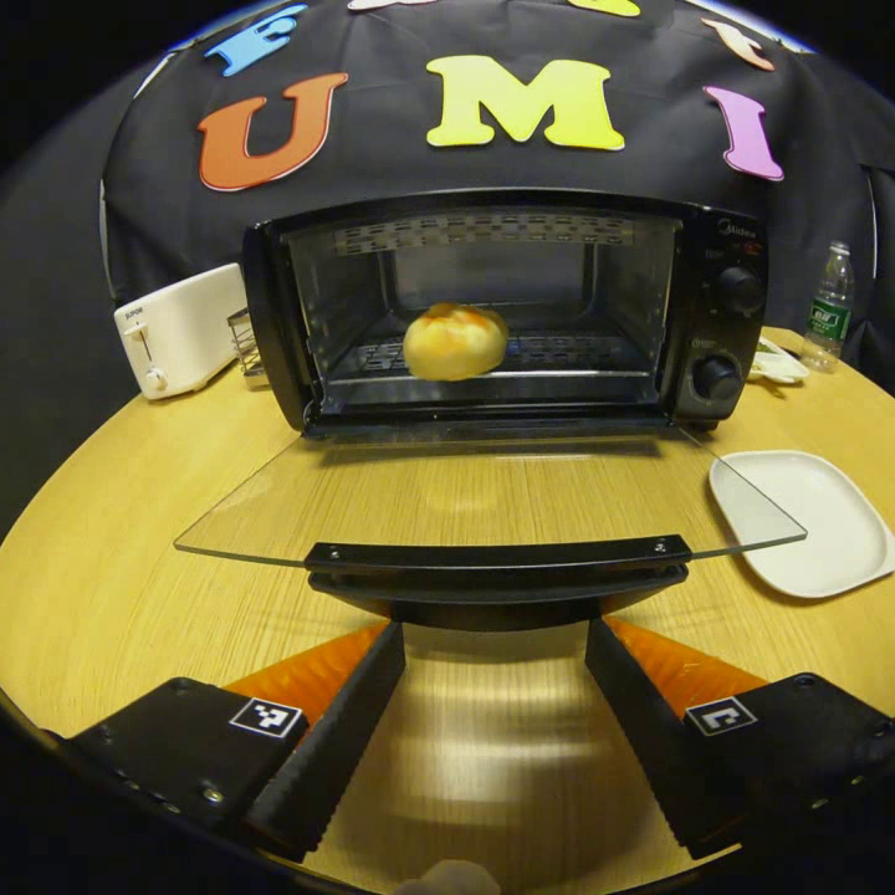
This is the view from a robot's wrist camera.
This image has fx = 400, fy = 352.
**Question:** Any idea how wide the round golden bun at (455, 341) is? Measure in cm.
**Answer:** ~6.3 centimetres.

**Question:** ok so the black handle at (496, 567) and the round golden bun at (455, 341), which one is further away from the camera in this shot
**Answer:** The round golden bun.

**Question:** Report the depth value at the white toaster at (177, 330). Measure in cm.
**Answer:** ~30.8 centimetres.

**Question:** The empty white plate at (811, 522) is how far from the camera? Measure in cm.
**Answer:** ~19.0 centimetres.

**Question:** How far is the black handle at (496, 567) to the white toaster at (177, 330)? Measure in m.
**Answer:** ~0.454 metres.

